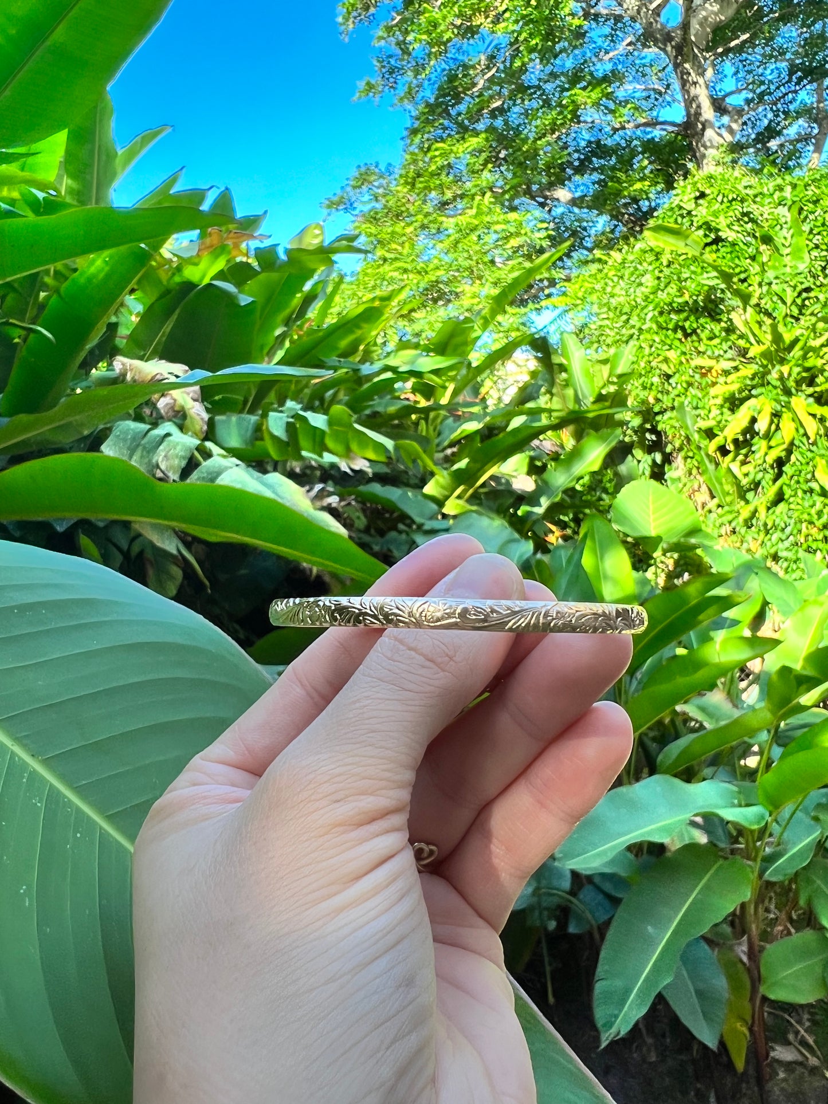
Operator: Is the camera more than 30 centimetres away from the gold bangle? Return a boolean.
Robot: false
Operator: Can you see whether the spot at (431, 667) or the spot at (157, 775) is farther from the camera?
Robot: spot at (157, 775)
Operator: Kindly provide the distance between the spot at (431, 667) and the gold bangle at (459, 614). Report lengths in centimetres. Roughly is fine.
Robot: 1
Operator: the depth at the spot at (467, 644), in centimetres? Roughly is fine.
Robot: 18
Operator: What's the distance from my viewpoint to the spot at (596, 648), in centimetres? Roughly is fine.
Robot: 20
Operator: Any idea how far the spot at (467, 644) is from the spot at (157, 775), in centimetres? Roughly is fine.
Robot: 7
